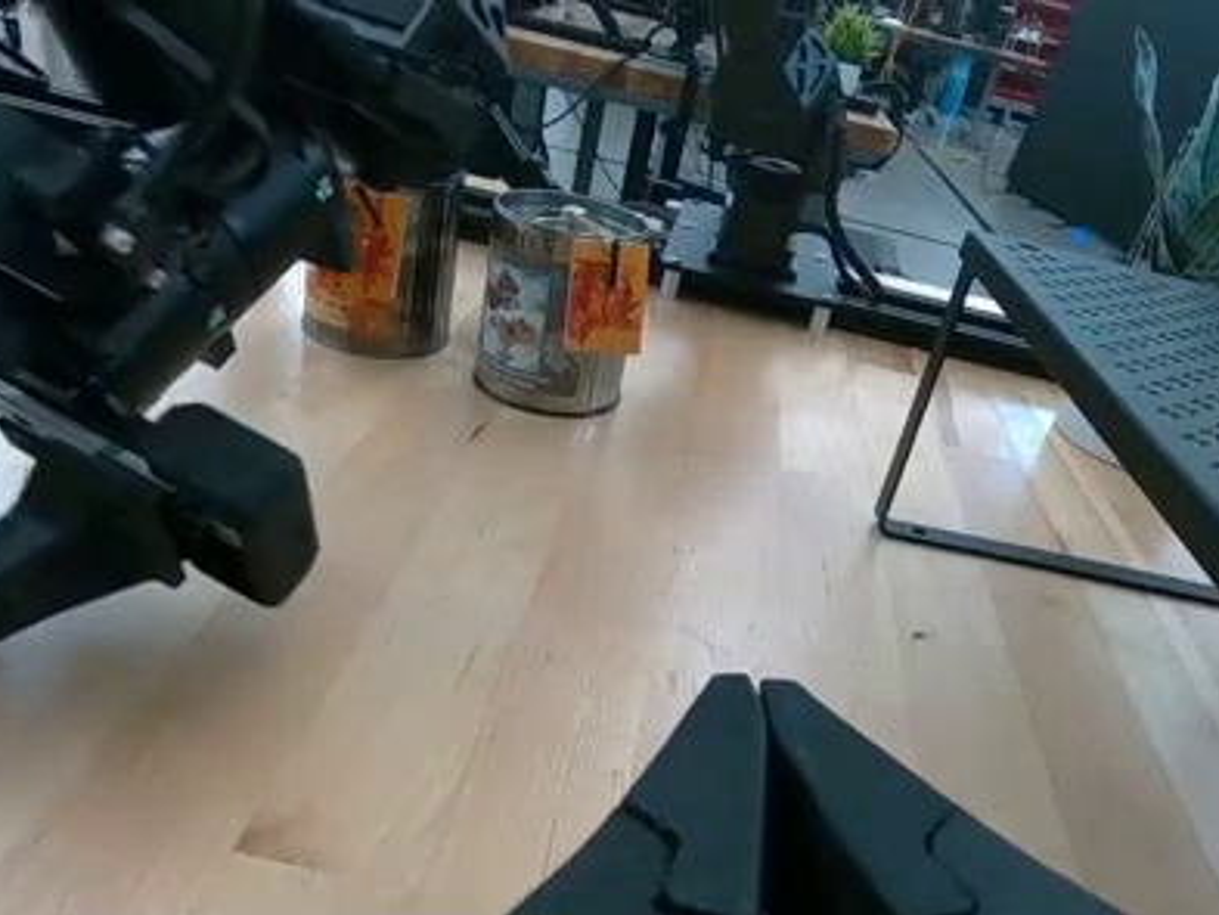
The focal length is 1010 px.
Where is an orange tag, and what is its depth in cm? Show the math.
Position in the image: (606, 265)
Endpoints: (602, 350), (611, 242)
Size in pixels = √((611 − 602)² + (350 − 242)²) = 108 px
Real size ≈ 4.9 cm
Distance from the camera = focal length × real size / size in pixels = 1010 × 4.9 / 108 = 45.8 cm
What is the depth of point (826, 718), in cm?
9.5
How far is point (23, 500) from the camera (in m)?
0.27
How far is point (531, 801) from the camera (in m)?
0.28
